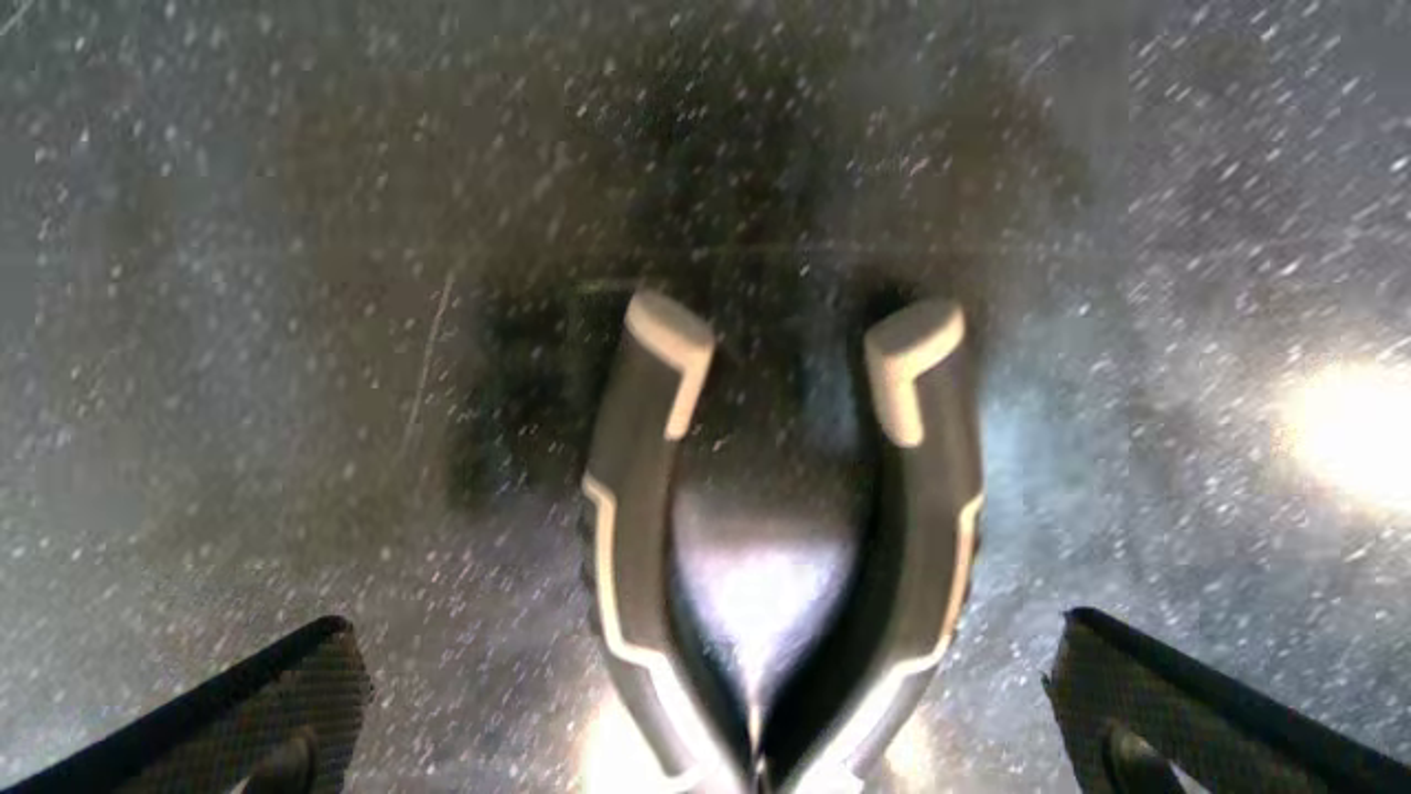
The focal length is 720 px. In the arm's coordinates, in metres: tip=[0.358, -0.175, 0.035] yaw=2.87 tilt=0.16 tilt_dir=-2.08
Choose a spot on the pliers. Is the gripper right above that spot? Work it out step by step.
Pliers: pixel (625, 530)
Spot straight below the gripper: (691, 579)
Error right in the picture ~ -0.010 m
Error up in the picture ~ 0.015 m
Picture right, in the arm's axes = (cos(yaw), sin(yaw)) = (cos(2.87), sin(2.87)) = (-0.963, 0.268)
Picture up, in the arm's axes = (-sin(yaw), cos(yaw)) = (-0.268, -0.963)
Move = error right * picture right + error up * picture up = -0.010 * (-0.963, 0.268) + 0.015 * (-0.268, -0.963) = (0.006, -0.017) m
New position = tip + move = (0.358, -0.175) + (0.006, -0.017) = (0.364, -0.192) m
Length of the move = sqrt(0.006**2 + (-0.017)**2) = 0.018 m
Lined up (within 0.02 m)? 0.018 < 0.02, so yes
